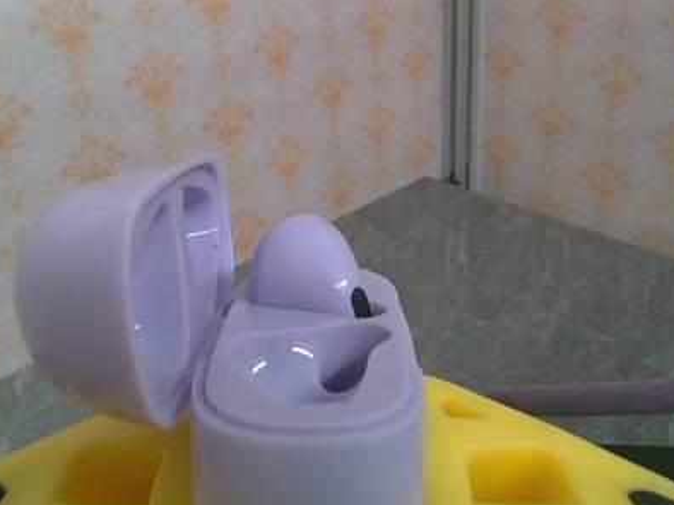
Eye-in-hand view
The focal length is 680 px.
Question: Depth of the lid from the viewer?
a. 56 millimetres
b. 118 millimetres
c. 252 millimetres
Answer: a

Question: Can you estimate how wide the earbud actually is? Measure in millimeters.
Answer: 12 millimetres.

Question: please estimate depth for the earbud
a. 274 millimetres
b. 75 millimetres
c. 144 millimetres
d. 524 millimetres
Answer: b

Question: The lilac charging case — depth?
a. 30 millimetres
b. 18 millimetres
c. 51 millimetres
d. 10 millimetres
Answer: c

